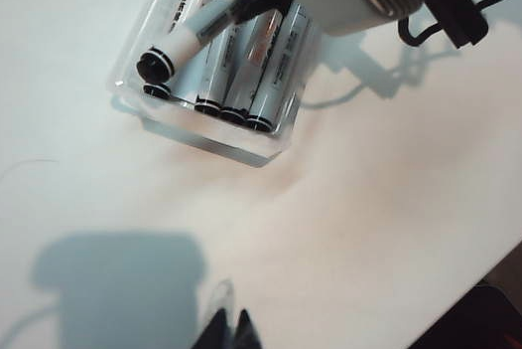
Operator question: is the held marker seen at (193, 32) to the gripper's left in this view? Format: JSON -> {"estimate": true}
how much further forward from the jaw tips to the box seen at (246, 146)
Use millimetres. Format: JSON -> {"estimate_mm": 148}
Should the arm shift up or down, in the image from its camera, to be aimed at the held marker seen at (193, 32)? Format: JSON -> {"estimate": "up"}
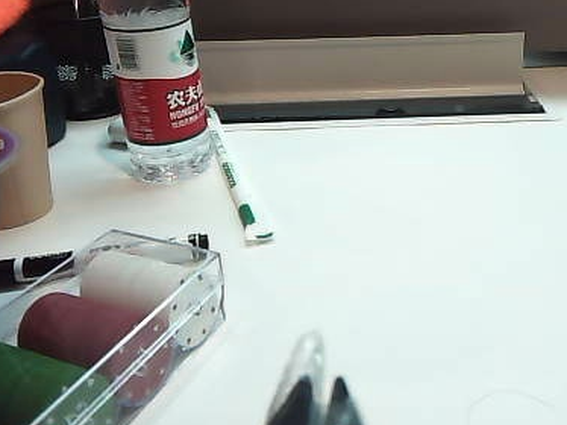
Operator question: is the green-tipped pen seen at (240, 181) to the gripper's left in this view? Format: JSON -> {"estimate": true}
how much further forward from the jaw tips to the green-tipped pen seen at (240, 181)
Use millimetres. Format: JSON -> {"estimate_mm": 371}
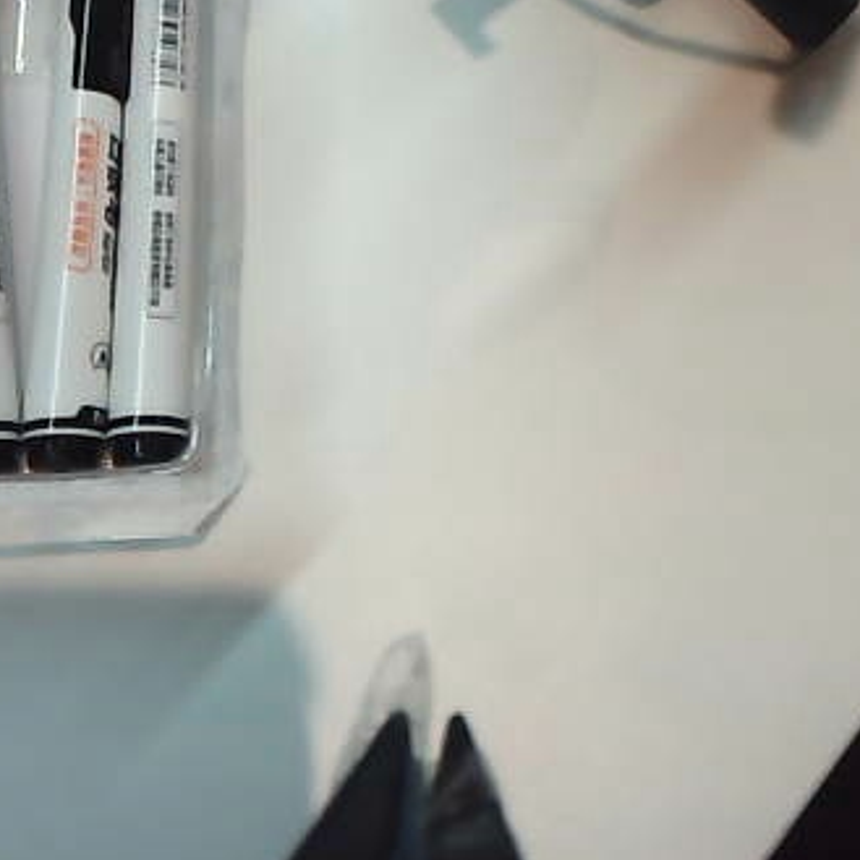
Operator question: is the packaging box seen at (218, 132) to the gripper's left in this view? Format: JSON -> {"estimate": true}
how much further forward from the jaw tips to the packaging box seen at (218, 132)
Use millimetres. Format: JSON -> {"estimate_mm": 176}
